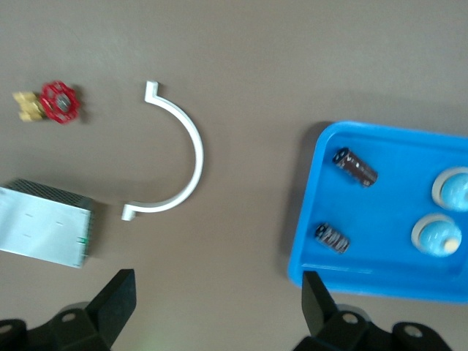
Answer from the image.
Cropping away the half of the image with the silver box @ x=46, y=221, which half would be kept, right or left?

right

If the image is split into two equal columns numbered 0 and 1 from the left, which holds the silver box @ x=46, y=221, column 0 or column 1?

column 0

